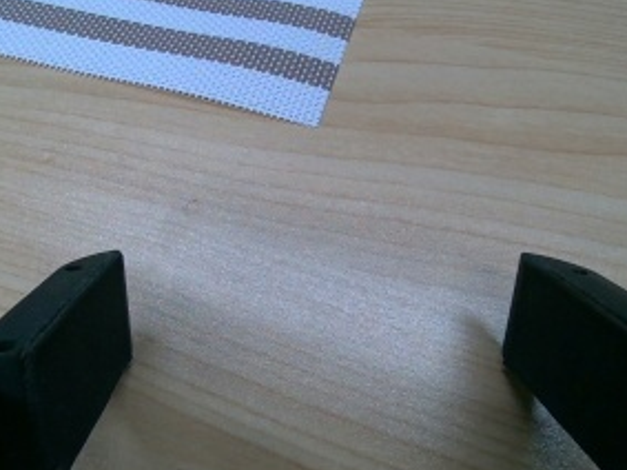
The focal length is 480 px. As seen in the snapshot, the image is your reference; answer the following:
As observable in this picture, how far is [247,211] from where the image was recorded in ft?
0.396

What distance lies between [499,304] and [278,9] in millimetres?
114

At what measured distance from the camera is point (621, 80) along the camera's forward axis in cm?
15.3

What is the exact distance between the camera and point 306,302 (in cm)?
11.0

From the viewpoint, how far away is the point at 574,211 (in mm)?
128

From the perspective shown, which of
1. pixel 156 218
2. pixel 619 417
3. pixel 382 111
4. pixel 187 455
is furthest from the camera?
pixel 382 111

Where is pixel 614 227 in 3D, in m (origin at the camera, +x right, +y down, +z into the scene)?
(0.075, -0.002, 0.127)

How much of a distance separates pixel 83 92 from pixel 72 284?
86 millimetres

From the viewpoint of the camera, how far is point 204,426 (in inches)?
3.76

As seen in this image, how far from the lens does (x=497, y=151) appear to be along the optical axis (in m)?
0.136

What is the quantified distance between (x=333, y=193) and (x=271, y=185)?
0.053ft

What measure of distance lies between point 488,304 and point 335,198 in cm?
4.4

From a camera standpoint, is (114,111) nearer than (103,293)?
No

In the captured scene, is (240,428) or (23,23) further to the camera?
(23,23)

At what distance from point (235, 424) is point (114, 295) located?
3.7 cm

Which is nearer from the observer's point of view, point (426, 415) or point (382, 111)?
point (426, 415)

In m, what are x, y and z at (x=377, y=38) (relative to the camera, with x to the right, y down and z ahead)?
(0.020, -0.062, 0.155)

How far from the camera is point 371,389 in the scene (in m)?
0.102

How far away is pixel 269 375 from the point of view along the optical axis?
0.334 ft

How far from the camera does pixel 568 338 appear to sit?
7.9 cm

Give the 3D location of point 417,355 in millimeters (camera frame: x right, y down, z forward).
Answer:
(22, 26, 107)

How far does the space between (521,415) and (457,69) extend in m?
0.100

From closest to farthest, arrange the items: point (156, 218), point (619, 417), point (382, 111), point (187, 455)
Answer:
point (619, 417) → point (187, 455) → point (156, 218) → point (382, 111)
